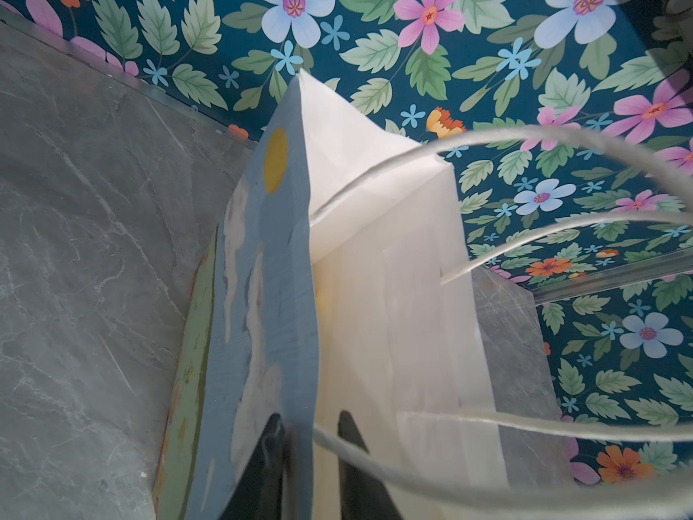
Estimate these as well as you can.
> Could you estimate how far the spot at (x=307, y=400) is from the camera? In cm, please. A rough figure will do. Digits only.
9
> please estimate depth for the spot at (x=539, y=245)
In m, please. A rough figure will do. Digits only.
0.68
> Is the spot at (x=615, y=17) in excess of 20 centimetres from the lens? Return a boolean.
true
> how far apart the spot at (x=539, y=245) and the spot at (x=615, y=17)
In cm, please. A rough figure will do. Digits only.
42
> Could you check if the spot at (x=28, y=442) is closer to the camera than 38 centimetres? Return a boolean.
true
